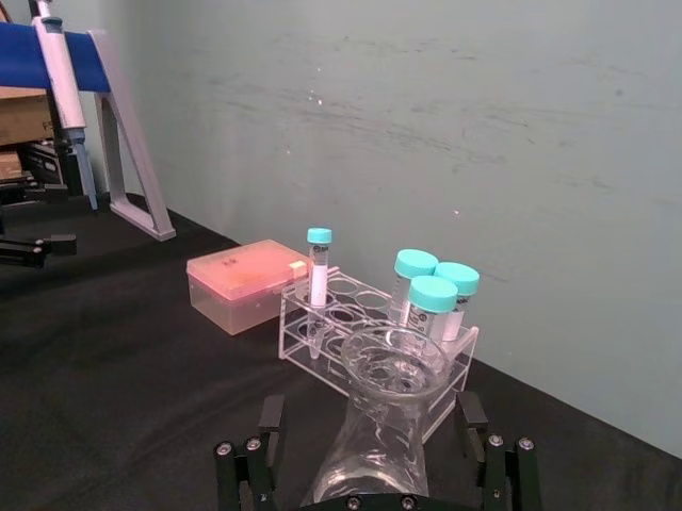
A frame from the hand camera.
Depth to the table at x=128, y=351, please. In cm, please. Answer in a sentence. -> The range from the camera to the table at x=128, y=351 is 38.7 centimeters.
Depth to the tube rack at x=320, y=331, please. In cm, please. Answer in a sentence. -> The range from the camera to the tube rack at x=320, y=331 is 37.7 centimeters.
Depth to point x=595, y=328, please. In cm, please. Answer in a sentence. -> The range from the camera to point x=595, y=328 is 60.6 centimeters.
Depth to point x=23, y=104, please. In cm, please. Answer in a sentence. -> The range from the camera to point x=23, y=104 is 151.9 centimeters.
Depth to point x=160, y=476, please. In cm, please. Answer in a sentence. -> The range from the camera to point x=160, y=476 is 27.9 centimeters.
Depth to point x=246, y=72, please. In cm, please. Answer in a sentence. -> The range from the camera to point x=246, y=72 is 92.5 centimeters.
